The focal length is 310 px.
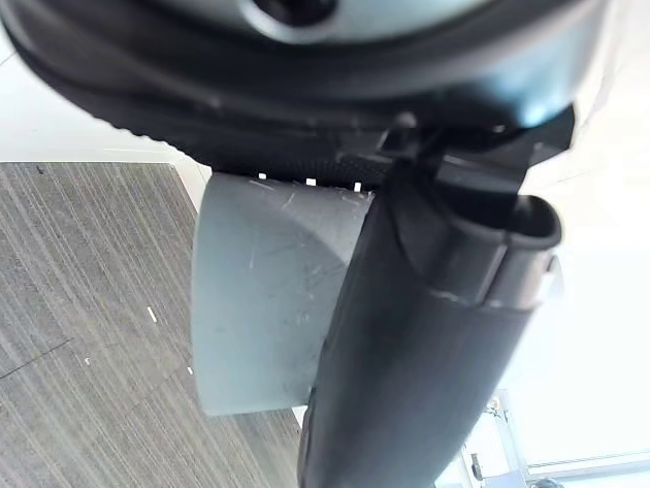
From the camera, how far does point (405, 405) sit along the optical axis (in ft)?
0.20

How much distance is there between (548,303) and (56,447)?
93.2cm

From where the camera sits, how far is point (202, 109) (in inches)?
1.99

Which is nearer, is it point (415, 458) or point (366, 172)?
point (415, 458)

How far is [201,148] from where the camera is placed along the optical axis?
73 mm

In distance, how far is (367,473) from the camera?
0.07 meters

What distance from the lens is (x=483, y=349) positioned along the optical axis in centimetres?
5.6

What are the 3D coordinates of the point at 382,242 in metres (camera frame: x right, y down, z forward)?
(0.011, 0.000, 0.060)

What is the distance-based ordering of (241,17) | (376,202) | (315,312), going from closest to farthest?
(241,17)
(376,202)
(315,312)

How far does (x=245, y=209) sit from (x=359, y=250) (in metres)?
0.04

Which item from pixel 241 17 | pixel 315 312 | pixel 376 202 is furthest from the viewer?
pixel 315 312

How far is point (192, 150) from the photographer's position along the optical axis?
77 millimetres

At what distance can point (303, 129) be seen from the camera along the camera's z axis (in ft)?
0.17

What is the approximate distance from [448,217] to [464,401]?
3.9 centimetres

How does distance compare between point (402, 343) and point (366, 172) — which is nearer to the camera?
point (402, 343)

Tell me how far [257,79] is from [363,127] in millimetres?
17

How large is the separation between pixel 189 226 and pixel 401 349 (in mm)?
1317

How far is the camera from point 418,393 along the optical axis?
0.06 meters

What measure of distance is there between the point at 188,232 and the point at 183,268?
6.30 inches

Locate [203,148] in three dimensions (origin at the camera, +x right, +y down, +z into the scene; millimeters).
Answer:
(-27, -21, 73)

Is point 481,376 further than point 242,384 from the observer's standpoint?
No

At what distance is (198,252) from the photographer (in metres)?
0.09

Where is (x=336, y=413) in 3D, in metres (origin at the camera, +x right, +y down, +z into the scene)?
(0.003, 0.040, 0.072)
